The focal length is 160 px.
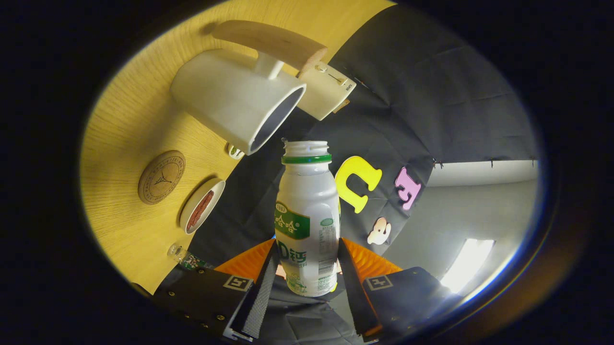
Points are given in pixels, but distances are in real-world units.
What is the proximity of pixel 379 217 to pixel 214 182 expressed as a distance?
1.06 m

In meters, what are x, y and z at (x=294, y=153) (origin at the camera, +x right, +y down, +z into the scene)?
(-0.011, -0.019, 0.103)

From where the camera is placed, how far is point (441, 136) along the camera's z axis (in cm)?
97.8

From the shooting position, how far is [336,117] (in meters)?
0.93

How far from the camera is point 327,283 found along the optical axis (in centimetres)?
12.2

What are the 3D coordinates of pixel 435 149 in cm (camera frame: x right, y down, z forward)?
(121.3, -32.7, 114.7)

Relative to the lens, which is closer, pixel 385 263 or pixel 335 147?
pixel 385 263

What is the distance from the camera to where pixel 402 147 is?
1.12 metres

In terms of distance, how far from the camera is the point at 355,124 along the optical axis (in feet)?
3.17

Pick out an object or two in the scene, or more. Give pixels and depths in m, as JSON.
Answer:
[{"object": "bottle", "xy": [307, 215], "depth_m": 0.102}, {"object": "cup", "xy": [235, 98], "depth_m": 0.079}]

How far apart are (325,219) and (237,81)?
0.12 m

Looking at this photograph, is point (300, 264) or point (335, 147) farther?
point (335, 147)

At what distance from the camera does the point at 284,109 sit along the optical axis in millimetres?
152

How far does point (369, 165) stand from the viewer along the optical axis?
3.297 ft

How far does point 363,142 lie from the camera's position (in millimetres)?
991

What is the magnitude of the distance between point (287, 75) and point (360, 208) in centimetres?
99.9

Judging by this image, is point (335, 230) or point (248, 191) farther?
point (248, 191)

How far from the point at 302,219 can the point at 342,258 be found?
59 mm
